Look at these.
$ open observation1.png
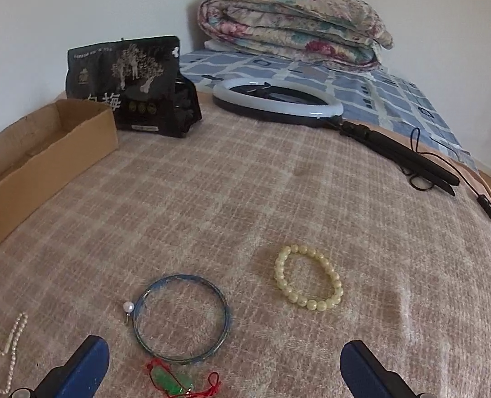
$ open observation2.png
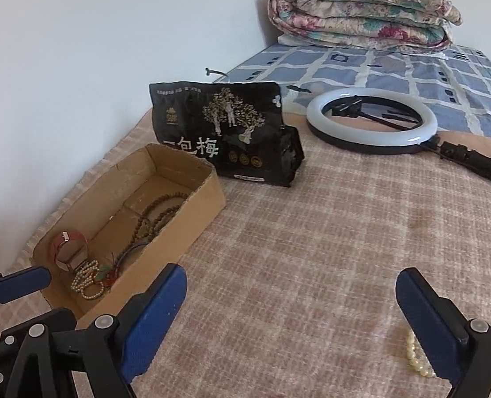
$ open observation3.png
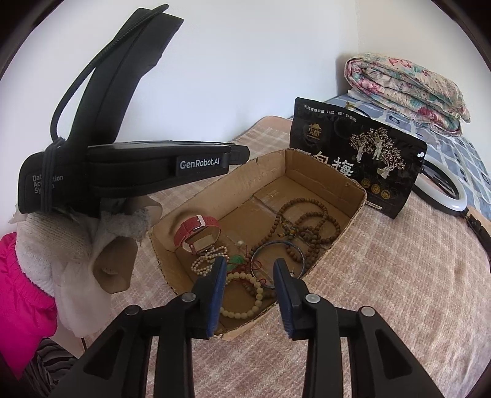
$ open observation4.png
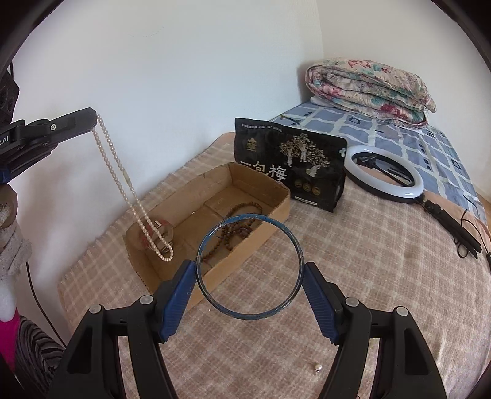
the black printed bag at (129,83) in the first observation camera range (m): 0.367
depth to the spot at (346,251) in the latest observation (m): 0.276
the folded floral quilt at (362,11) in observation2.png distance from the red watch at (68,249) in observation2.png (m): 1.103
